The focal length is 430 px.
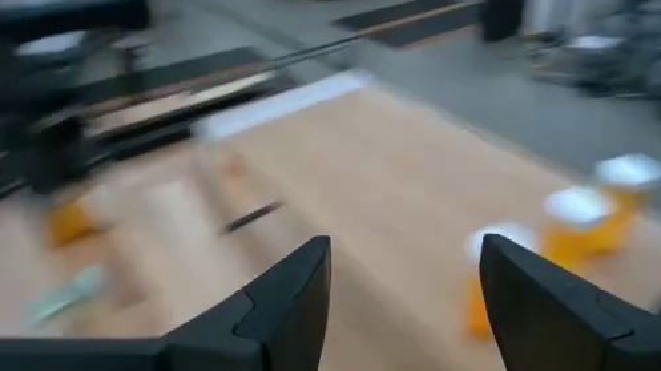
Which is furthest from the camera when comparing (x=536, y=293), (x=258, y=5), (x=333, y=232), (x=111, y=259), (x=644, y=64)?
(x=258, y=5)

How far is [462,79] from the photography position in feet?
8.97

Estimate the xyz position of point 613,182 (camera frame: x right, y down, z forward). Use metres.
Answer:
(0.166, -0.002, 0.238)

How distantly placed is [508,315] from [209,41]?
381.6cm

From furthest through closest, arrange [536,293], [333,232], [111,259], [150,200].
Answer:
[150,200], [111,259], [333,232], [536,293]

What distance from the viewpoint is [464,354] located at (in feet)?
0.70

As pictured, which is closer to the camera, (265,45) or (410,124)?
(410,124)

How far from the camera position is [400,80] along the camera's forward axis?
9.090ft

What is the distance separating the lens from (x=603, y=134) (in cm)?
214.5

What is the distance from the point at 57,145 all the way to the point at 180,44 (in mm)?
3549

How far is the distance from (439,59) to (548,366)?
316.7 cm

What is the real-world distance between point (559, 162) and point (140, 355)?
2.24 meters

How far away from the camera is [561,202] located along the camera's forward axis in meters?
0.22

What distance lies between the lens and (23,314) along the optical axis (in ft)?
1.49

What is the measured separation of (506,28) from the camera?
10.343ft

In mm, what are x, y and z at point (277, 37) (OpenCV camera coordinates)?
(-428, -1207, 3548)

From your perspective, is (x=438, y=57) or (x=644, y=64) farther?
(x=438, y=57)

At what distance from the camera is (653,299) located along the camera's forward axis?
0.775 ft

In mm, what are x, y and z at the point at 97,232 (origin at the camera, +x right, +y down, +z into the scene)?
(-282, 56, 546)

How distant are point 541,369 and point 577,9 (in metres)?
3.76

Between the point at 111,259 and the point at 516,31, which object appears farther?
the point at 516,31

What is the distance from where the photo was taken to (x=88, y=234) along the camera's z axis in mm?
543

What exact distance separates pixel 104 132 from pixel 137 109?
87 mm
